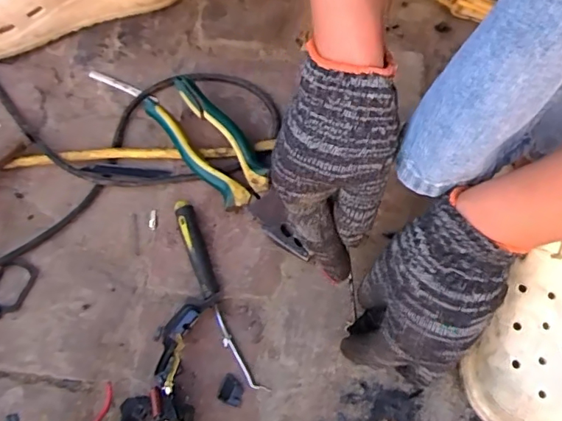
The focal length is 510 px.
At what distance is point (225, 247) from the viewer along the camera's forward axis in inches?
16.87

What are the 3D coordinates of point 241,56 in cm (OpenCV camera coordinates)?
(-3.9, -15.2, 50.3)

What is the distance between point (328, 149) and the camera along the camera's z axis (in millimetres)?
288

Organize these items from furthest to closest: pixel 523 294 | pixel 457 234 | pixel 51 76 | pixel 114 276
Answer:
1. pixel 51 76
2. pixel 114 276
3. pixel 523 294
4. pixel 457 234

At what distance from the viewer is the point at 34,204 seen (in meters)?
0.449

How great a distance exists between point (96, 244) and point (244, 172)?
5.42 inches

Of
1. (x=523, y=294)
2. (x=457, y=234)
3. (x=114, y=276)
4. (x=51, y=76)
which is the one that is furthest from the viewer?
(x=51, y=76)

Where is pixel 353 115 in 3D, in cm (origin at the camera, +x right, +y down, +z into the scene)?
(4.0, -5.2, 27.8)

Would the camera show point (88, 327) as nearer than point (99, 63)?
Yes

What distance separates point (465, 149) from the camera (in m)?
0.255

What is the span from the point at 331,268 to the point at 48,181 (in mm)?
269

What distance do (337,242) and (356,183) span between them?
57 mm

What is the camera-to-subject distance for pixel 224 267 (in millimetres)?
422

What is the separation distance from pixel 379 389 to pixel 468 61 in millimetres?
257

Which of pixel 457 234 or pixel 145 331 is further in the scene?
pixel 145 331

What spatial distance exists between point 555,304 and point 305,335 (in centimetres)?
18.0

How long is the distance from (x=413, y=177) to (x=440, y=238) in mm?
38

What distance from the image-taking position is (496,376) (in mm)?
338

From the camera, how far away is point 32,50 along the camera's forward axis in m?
0.504

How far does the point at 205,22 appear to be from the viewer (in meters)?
0.516

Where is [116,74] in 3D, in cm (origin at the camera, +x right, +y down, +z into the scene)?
(-15.9, -13.1, 49.7)

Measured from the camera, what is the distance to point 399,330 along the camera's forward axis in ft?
1.003

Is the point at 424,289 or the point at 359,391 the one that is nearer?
the point at 424,289
